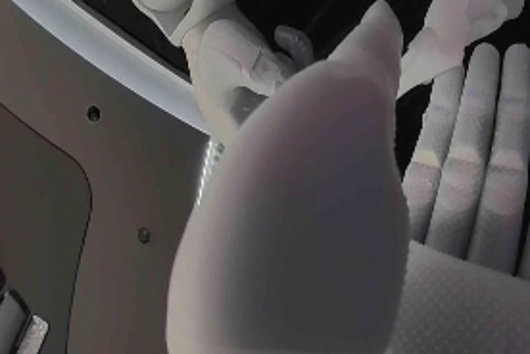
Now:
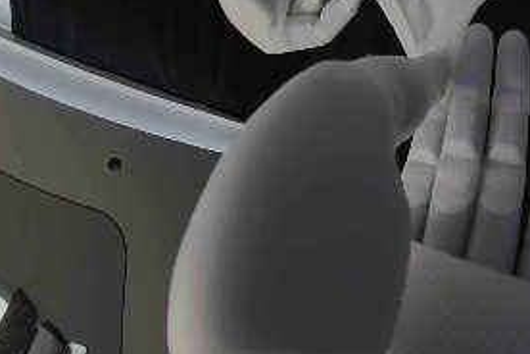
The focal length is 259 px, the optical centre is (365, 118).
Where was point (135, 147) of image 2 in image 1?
[116, 100]
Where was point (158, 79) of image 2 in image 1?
[151, 39]
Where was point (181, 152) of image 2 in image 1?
[160, 119]
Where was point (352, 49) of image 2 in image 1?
hidden
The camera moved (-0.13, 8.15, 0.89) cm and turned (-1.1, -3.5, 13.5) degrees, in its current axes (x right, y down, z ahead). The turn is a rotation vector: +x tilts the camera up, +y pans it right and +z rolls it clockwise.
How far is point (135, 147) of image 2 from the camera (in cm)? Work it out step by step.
Match in image 1: (116, 100)
Lens distortion: too large to triangulate
Depth by eye ≈ 104.8 cm
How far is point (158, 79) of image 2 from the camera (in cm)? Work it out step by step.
Match in image 1: (151, 39)
Lens distortion: too large to triangulate
Depth by eye ≈ 124.3 cm
